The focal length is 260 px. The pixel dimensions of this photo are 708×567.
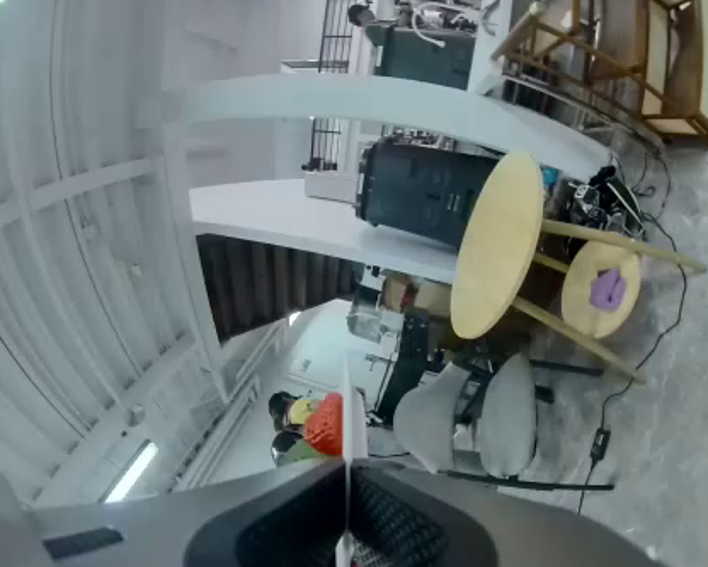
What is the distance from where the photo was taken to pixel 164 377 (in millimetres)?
1838

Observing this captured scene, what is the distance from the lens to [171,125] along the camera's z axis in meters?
1.391

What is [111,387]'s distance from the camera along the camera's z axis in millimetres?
1305

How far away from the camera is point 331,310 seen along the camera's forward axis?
5.249m

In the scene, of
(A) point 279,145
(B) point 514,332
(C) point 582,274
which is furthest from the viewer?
(A) point 279,145

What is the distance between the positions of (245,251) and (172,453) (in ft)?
8.010

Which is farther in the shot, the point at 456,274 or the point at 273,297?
the point at 273,297

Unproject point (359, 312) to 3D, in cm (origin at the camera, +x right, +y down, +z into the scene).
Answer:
(6.6, 31.5, 281.0)

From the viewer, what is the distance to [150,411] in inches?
72.55

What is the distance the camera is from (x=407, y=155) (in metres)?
1.460

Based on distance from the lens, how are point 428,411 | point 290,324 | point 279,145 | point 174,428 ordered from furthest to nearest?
point 279,145 > point 290,324 > point 174,428 > point 428,411

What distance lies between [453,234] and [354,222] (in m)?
0.857

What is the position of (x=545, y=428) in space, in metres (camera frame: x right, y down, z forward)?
(0.952, 0.670, 0.964)

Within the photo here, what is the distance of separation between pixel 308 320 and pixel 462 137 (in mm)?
4359

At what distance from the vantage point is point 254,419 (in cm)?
316.2

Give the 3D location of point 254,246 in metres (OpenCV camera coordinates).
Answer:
(-1.034, -0.410, 2.613)

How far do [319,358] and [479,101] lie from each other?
4099 mm

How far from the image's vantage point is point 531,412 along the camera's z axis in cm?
62.5

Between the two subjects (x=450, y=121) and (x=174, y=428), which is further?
(x=174, y=428)

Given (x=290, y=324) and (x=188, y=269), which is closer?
(x=188, y=269)

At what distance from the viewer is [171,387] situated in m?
2.106

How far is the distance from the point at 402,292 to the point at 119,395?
8.056 feet

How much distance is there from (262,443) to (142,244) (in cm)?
278.7
